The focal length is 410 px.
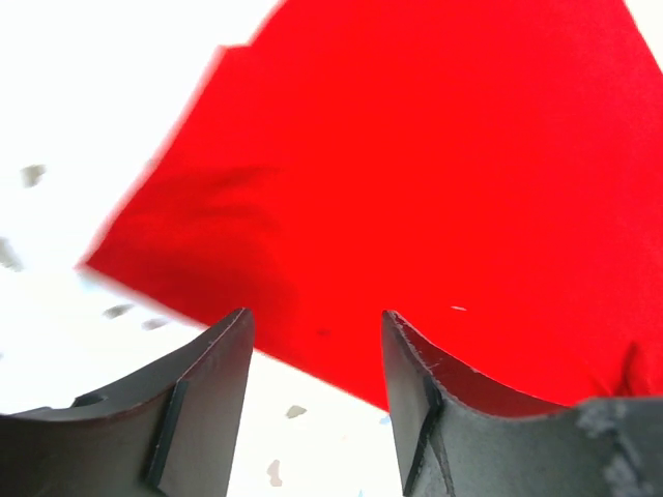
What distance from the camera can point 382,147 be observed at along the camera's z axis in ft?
0.71

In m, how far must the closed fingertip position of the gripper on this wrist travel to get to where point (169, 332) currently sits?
0.08

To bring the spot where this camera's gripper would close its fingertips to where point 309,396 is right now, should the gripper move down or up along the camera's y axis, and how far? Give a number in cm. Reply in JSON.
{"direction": "down", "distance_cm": 5.5}

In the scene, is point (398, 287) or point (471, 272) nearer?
point (398, 287)

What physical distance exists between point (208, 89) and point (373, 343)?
0.509ft

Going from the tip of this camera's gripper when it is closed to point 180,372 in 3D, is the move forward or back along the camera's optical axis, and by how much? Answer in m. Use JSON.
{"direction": "back", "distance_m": 0.061}

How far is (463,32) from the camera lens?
0.759ft

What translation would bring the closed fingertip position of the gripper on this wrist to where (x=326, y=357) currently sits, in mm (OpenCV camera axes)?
(2, 33, 71)

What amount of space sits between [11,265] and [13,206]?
0.076 feet

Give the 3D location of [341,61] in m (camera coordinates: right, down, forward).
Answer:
(0.002, -0.095, 0.200)

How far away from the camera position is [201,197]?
0.18 metres

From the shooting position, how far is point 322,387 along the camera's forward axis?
0.22 metres

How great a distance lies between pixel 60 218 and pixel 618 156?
36.4 cm

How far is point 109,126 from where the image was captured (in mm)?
165

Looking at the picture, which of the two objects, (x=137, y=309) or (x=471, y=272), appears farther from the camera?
(x=471, y=272)

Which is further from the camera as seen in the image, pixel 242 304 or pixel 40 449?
pixel 242 304

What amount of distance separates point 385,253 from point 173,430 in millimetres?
167

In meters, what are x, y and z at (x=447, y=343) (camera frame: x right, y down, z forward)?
(0.069, 0.058, 0.255)

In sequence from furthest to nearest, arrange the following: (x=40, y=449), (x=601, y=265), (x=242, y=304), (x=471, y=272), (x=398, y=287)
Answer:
1. (x=601, y=265)
2. (x=471, y=272)
3. (x=398, y=287)
4. (x=242, y=304)
5. (x=40, y=449)

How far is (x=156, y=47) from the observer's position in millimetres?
168

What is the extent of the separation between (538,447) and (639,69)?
371 millimetres

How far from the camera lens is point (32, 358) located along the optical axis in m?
0.16

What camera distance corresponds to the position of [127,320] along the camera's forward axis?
17.7 centimetres

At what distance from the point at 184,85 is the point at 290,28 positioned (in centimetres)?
5.6

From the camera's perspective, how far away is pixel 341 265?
0.707ft

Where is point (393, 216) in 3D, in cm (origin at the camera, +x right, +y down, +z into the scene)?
(3.1, -2.0, 22.6)

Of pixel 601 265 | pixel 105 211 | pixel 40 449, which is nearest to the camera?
pixel 40 449
